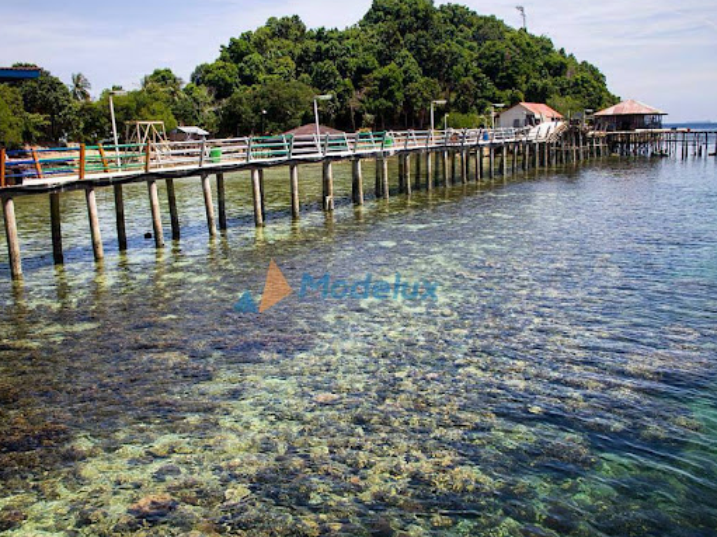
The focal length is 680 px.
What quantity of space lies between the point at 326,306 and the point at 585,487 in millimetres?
9085

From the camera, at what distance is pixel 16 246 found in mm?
19977

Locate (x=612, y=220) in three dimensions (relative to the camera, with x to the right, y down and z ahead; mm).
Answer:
(10577, -1985, 28775)

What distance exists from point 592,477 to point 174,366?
7502 millimetres

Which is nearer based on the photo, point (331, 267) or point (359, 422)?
point (359, 422)

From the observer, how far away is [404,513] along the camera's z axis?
25.0ft

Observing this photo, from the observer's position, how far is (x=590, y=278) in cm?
1842

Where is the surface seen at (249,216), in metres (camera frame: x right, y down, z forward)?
(-5.42, -2.57, 33.42)

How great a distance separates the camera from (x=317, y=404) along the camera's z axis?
10569mm

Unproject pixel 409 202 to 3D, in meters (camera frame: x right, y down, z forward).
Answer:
(2.75, -3.61, 37.35)

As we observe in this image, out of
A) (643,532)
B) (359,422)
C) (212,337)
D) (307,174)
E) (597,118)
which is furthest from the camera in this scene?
(597,118)

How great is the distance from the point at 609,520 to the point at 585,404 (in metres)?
3.03

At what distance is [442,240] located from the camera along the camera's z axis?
24.9m

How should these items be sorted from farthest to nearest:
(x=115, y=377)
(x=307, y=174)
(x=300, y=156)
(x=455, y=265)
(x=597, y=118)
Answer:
(x=597, y=118) > (x=307, y=174) > (x=300, y=156) > (x=455, y=265) > (x=115, y=377)

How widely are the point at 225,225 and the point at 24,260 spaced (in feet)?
25.7

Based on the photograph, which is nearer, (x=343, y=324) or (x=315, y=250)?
(x=343, y=324)

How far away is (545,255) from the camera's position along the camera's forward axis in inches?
856

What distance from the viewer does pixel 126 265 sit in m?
21.9

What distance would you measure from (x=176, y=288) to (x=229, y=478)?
10.9m

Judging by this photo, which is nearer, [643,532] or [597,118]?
[643,532]

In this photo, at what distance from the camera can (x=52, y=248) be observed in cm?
2394

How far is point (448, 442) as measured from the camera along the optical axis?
9245 millimetres

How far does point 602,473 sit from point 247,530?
14.3ft
